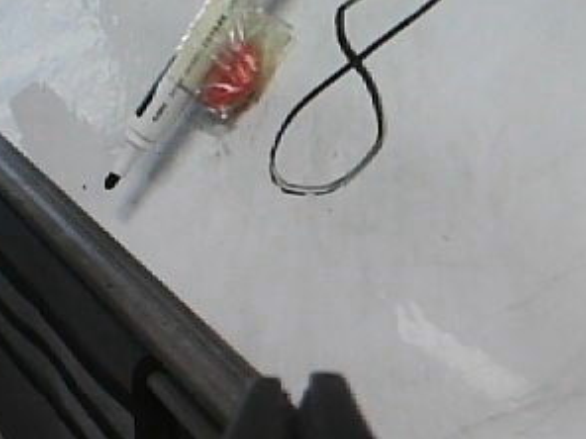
(1) Of the two, the spot at (x=270, y=436) and the spot at (x=135, y=396), which one is farther back?
Solution: spot at (x=135, y=396)
(2) Looking at this photo, is the spot at (x=394, y=368) or the marker at (x=212, y=36) farther from where the picture was taken?
Solution: marker at (x=212, y=36)
(3) So how far away from us is the spot at (x=147, y=224) in this picture (centimetres)? Leave out the unit.
Solution: 38.0
